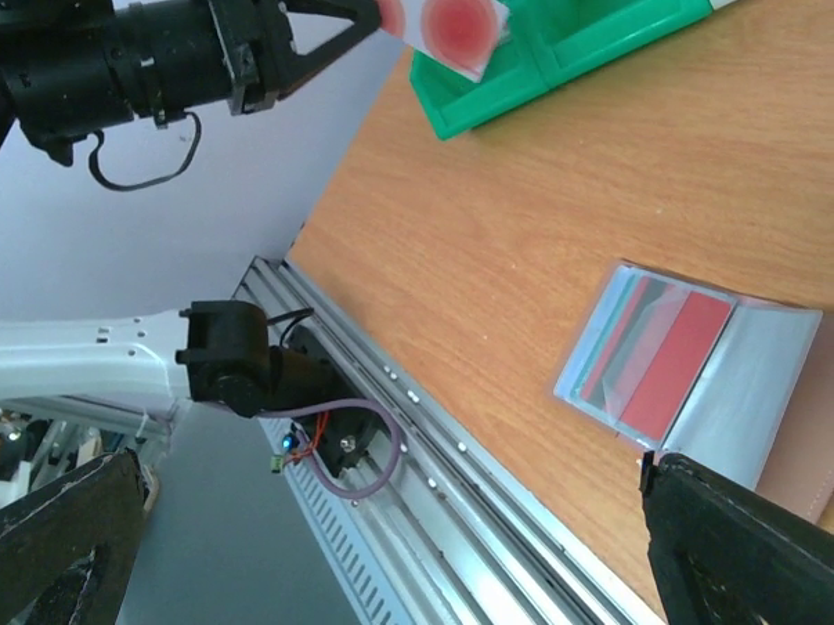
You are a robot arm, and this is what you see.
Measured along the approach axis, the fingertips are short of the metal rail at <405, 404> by 31 cm.
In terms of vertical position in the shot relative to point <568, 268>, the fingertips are further down.
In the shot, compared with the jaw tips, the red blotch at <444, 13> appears higher.
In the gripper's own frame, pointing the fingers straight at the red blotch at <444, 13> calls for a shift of 3 cm right and 8 cm up.
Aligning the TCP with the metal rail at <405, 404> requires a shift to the right.
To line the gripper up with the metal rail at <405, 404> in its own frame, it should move 1 cm right and 22 cm down.
